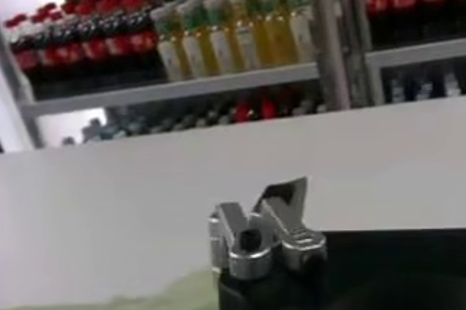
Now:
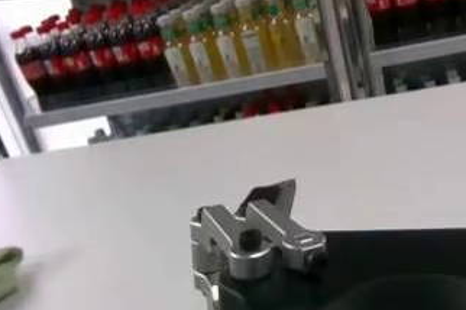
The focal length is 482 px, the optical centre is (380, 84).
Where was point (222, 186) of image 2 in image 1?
[191, 200]
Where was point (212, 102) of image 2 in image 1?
[206, 97]
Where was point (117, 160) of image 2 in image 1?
[92, 163]
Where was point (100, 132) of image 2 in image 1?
[95, 122]
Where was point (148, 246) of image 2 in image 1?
[105, 266]
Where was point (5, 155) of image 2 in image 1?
out of view
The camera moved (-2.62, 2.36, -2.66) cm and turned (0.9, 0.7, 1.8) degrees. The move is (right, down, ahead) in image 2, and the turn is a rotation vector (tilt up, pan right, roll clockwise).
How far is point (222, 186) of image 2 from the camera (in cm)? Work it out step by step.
In image 1: (191, 200)
Lens distortion: small
Corrected for the turn = (191, 200) rotated by (-0.9, -0.7, -1.8) degrees = (187, 215)
Disparity in x = 187 - 222 = -35 px
Pixels from centre = 187 - 380 = -193 px
Depth = (focal length * move right - pixels from centre * move ahead) / disparity = (482 * (-2.62) - (-193) * (-2.66)) / (-35) = (-1262.84 - 513.38) / (-35) = -1776.22 / (-35) = 50.7 cm
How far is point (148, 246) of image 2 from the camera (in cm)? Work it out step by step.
In image 1: (105, 266)
Lens distortion: small
Corrected for the turn = (105, 266) rotated by (-0.9, -0.7, -1.8) degrees = (101, 285)
Disparity in x = 101 - 148 = -47 px
Pixels from centre = 101 - 380 = -279 px
Depth = (focal length * move right - pixels from centre * move ahead) / disparity = (482 * (-2.62) - (-279) * (-2.66)) / (-47) = (-1262.84 - 742.14) / (-47) = -2004.98 / (-47) = 42.7 cm
